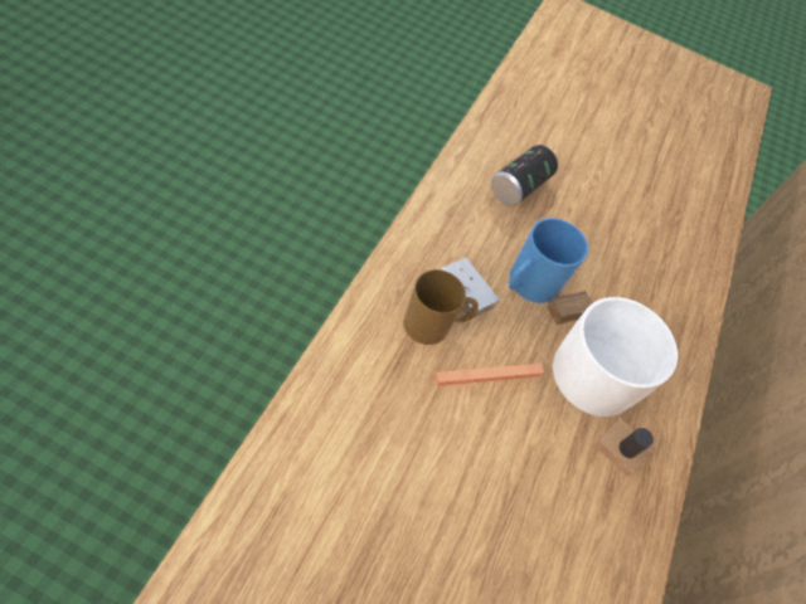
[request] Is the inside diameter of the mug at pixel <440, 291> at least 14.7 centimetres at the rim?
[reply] No
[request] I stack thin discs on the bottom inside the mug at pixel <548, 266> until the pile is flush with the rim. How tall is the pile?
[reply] 10.3 centimetres
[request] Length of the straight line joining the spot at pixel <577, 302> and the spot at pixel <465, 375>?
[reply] 23.7 centimetres
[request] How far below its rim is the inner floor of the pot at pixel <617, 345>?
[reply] 10.6 centimetres
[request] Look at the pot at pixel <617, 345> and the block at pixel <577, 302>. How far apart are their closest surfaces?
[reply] 2.8 centimetres
